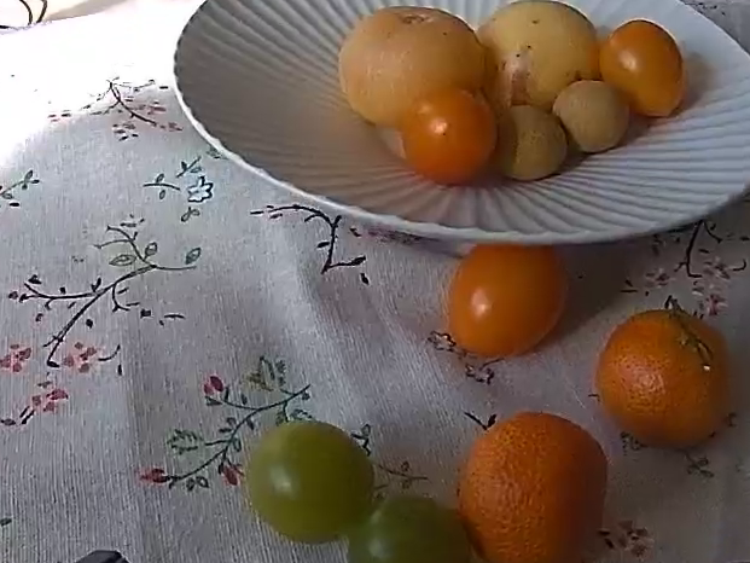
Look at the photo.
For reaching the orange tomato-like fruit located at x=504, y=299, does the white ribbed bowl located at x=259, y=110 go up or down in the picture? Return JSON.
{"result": "down"}
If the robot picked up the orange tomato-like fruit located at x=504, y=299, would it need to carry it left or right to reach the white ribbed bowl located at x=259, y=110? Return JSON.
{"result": "left"}
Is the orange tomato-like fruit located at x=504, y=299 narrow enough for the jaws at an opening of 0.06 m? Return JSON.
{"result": true}
